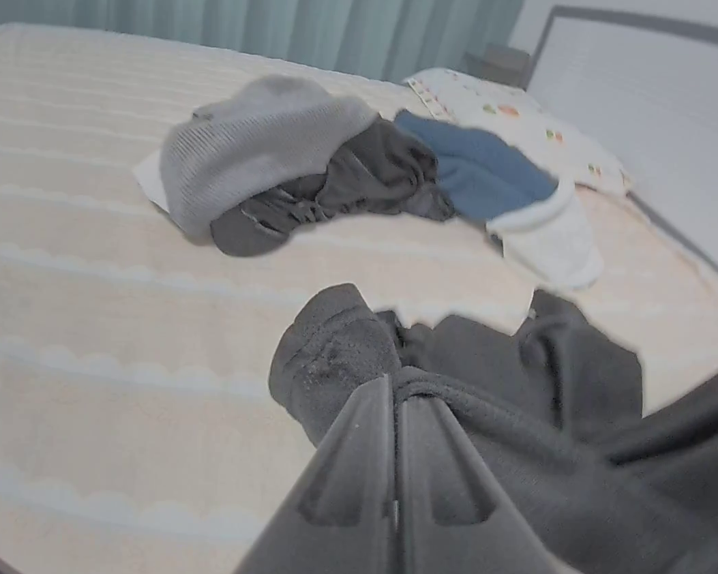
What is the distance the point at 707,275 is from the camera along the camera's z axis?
1.528ft

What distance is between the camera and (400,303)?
0.957ft

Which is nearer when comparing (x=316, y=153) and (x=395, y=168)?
(x=316, y=153)

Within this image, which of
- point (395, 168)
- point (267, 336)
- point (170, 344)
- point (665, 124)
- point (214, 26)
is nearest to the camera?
point (170, 344)

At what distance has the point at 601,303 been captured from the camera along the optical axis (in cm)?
35.2

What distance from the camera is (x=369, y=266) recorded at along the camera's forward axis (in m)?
0.32

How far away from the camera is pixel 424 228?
0.39 m

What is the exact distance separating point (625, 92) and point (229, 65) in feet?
3.35

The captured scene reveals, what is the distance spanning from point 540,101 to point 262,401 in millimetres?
1224

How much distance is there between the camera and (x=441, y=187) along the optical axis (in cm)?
39.7

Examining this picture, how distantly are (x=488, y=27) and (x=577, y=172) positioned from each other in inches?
42.39

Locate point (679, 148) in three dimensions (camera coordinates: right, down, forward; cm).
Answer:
(67.1, -25.4, 52.4)

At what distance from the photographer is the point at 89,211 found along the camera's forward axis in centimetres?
26.6

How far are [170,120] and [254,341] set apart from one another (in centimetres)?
38.9

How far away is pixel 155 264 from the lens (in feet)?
0.82

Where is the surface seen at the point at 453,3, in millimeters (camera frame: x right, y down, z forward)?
(384, -1167, 1132)

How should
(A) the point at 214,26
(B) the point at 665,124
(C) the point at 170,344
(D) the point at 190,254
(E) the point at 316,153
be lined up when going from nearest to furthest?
(C) the point at 170,344
(D) the point at 190,254
(E) the point at 316,153
(B) the point at 665,124
(A) the point at 214,26

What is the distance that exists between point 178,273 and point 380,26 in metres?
1.38

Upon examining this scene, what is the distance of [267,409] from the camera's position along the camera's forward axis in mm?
202

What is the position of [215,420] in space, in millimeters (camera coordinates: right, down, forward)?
(-78, 75, 188)

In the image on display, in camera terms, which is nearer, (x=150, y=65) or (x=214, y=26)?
(x=150, y=65)

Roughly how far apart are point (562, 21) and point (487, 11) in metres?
0.46

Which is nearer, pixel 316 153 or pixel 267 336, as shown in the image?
pixel 267 336
